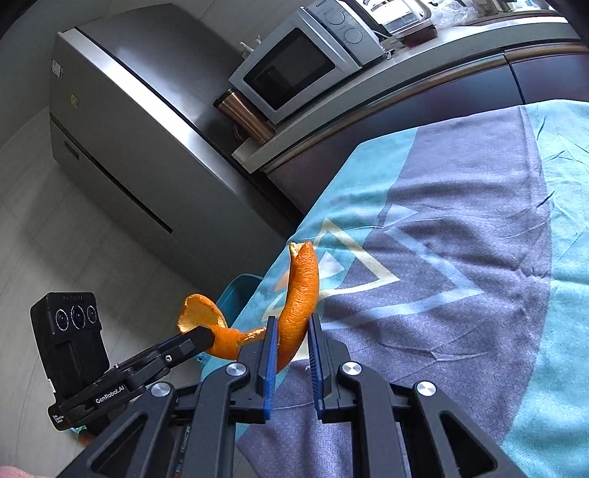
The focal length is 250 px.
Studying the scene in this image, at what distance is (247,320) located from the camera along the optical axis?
0.27 m

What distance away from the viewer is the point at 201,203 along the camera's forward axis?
0.77 m

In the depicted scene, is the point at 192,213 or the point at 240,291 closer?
the point at 240,291

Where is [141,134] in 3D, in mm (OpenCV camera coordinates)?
(-472, -340, 601)

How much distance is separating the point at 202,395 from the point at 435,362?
12.5 cm

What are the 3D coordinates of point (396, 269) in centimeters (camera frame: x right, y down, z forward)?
(8.1, 2.3, 18.2)

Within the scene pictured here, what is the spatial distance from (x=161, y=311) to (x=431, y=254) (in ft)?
4.81

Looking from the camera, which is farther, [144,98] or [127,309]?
[127,309]

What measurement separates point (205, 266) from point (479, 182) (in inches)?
45.77

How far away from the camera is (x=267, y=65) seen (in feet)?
2.05

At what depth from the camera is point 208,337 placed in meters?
0.16

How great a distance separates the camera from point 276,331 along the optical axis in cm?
10.5

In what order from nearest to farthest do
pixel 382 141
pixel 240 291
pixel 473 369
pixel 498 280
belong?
pixel 473 369 → pixel 498 280 → pixel 382 141 → pixel 240 291

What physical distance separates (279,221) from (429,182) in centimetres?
59.8

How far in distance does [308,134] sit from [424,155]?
1.264 ft

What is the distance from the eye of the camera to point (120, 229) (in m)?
1.20

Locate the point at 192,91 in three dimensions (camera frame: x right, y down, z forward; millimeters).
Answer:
(-333, -505, 659)

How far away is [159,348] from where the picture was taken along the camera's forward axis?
147 millimetres

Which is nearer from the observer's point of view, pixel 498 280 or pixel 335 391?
pixel 335 391

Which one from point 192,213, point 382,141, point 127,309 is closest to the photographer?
point 382,141

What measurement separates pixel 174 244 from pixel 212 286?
0.37m

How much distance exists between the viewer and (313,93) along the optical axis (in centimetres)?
65.1

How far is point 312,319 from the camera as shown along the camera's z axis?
11.3 centimetres
